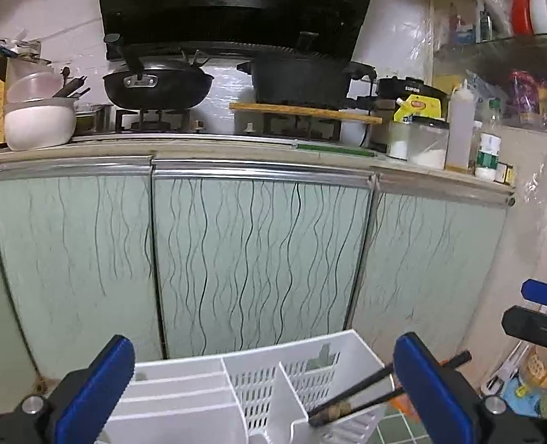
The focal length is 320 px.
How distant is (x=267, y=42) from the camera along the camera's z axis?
3.233 feet

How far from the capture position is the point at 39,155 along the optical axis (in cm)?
53.6

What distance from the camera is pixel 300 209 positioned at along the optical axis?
0.640 metres

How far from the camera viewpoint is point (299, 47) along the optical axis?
82.0cm

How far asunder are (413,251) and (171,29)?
1.028m

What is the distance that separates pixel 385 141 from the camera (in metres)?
0.874

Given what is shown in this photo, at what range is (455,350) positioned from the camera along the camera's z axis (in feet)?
2.701

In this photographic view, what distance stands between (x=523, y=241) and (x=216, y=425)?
0.838 m

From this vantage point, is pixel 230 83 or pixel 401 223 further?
pixel 230 83

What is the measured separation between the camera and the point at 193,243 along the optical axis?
637 millimetres

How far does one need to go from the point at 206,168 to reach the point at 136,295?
33.1 centimetres

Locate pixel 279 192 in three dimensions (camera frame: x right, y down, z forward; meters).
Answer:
(0.013, -0.060, 0.624)

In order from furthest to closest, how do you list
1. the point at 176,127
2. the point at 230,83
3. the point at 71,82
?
the point at 230,83, the point at 176,127, the point at 71,82

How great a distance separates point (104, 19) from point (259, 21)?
546mm

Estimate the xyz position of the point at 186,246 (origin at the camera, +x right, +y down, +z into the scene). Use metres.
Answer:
(-0.181, 0.050, 0.638)

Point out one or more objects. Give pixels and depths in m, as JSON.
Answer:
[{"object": "pot", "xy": [301, 77], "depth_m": 0.770}, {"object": "wok", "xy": [156, 86], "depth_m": 0.702}, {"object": "white slotted utensil holder", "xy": [241, 423], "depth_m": 0.187}]

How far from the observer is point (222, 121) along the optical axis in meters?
1.123

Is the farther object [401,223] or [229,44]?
[229,44]
